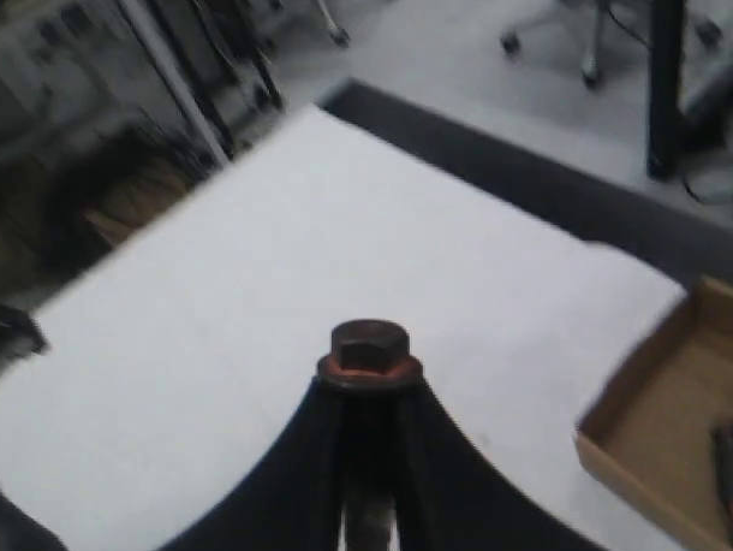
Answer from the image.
In terms of distance to the camera, between the point at (279, 543) and the point at (430, 71) the larger belongs to the point at (430, 71).
The point at (143, 98) sits 97.0 in from the camera.
The depth of the point at (559, 431) is 16.4 in.
Of the point at (480, 61) and the point at (233, 508), the camera is closer to the point at (233, 508).
